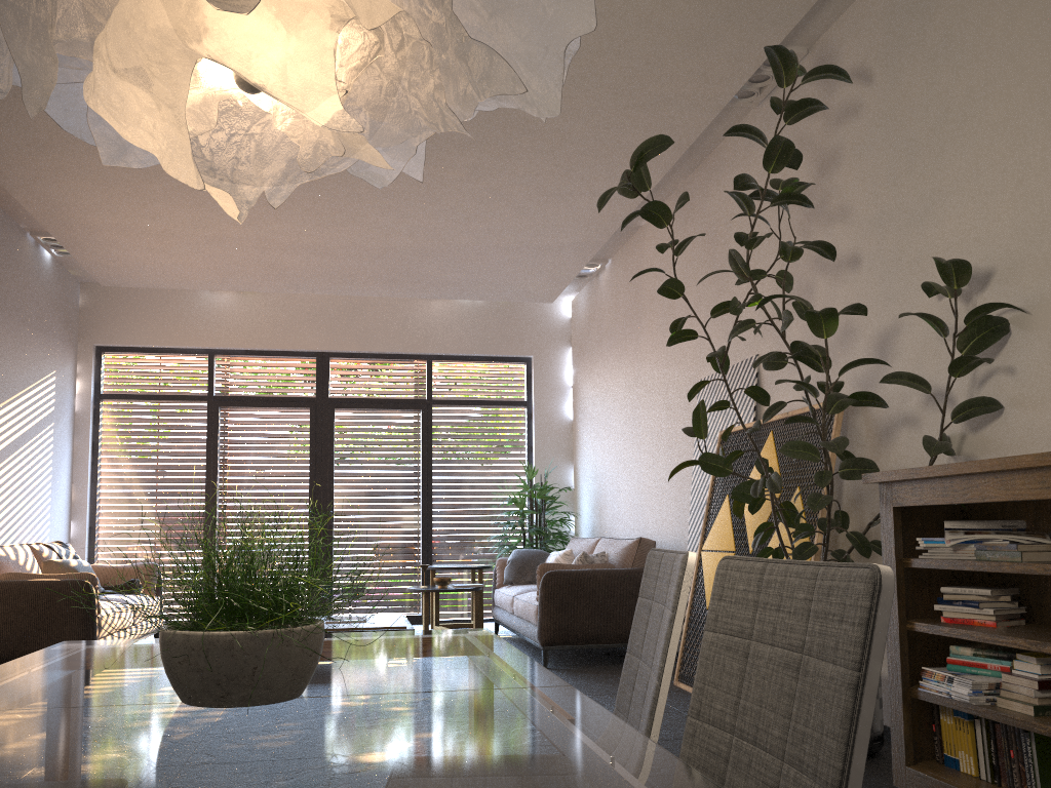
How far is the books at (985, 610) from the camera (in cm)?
327.0
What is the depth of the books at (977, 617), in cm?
326.3
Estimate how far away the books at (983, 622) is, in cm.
326.2
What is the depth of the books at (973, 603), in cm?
328.0
